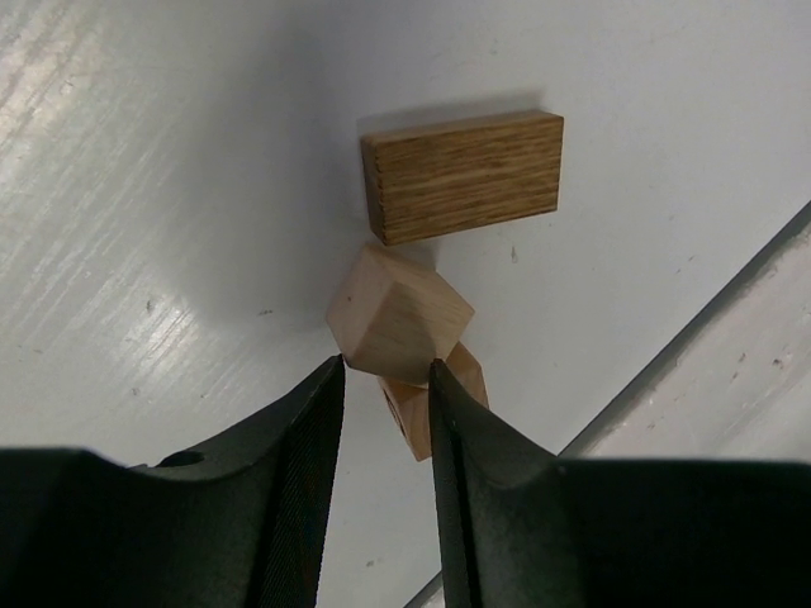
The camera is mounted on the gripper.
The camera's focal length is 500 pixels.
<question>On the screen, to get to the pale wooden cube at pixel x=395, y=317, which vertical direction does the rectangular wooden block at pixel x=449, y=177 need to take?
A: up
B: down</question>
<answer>B</answer>
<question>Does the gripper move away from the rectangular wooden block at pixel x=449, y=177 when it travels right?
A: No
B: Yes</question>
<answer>A</answer>
